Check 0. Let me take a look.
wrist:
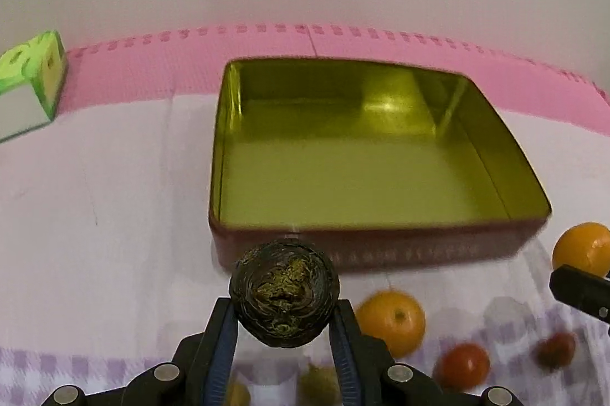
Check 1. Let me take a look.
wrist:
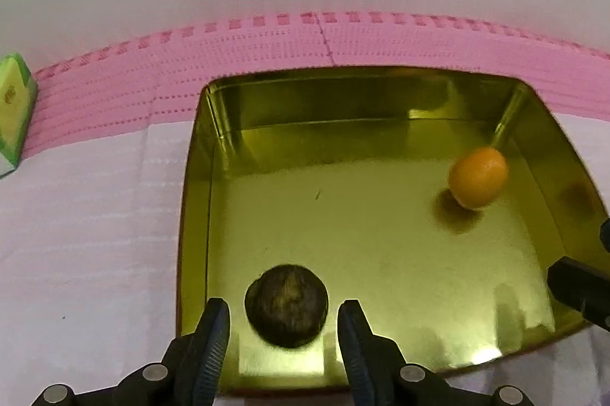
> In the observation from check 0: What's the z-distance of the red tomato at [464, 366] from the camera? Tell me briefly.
I'd estimate 6.2in.
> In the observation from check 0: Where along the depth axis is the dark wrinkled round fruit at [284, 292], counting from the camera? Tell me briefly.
Maybe 4.2in.
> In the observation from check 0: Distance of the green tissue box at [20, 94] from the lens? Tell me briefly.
Roughly 9.9in from the viewpoint.
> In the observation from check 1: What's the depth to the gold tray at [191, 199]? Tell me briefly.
Looks like 6.3in.
